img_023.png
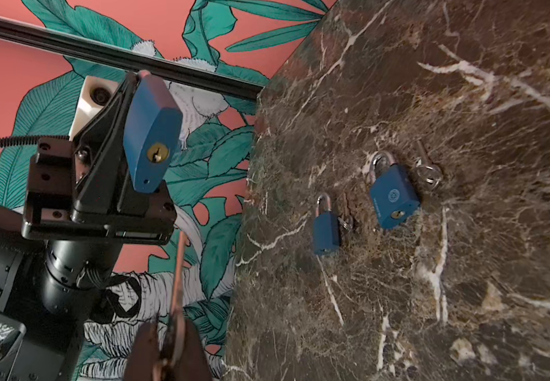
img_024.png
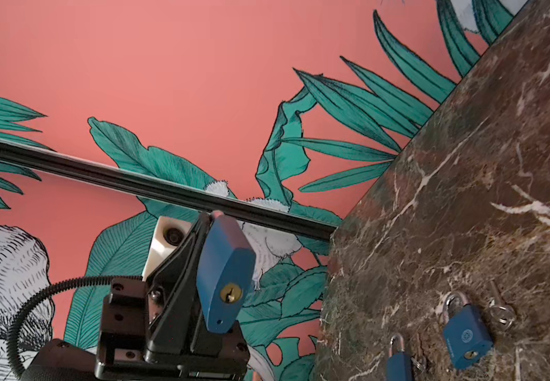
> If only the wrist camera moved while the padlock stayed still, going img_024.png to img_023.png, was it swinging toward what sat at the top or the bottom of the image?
The bottom.
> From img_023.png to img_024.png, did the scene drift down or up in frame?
Down.
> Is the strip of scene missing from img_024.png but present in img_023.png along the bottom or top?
Bottom.
